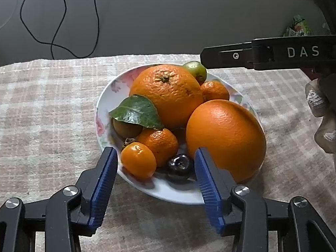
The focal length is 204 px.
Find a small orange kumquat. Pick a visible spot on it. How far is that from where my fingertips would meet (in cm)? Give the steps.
Where the fingertips would meet: pixel (155, 152), depth ≈ 13.1 cm
Small orange kumquat: pixel (137, 160), depth ≈ 14.4 cm
Forward = object depth - fingertip depth = 14.4 - 13.1 = 1.3 cm
Right of the fingertips ≈ -1.3 cm
Down from the fingertips ≈ 1.0 cm
Total distance = sqrt(forward^2 + right^2 + down^2) = sqrt(1.3^2 + (-1.3)^2 + 1.0^2) = 2.1 cm
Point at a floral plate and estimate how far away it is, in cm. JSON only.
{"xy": [102, 111], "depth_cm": 18.8}
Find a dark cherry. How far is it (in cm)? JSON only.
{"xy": [179, 163], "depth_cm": 15.9}
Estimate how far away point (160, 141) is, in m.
0.16
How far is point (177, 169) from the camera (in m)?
0.15
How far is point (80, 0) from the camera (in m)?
0.46
